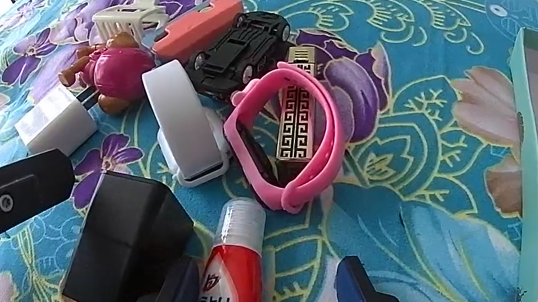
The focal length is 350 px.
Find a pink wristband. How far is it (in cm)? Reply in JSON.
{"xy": [248, 101], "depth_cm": 15.9}
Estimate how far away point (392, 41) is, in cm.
20.2
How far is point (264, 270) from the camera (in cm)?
13.6
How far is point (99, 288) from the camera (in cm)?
10.4
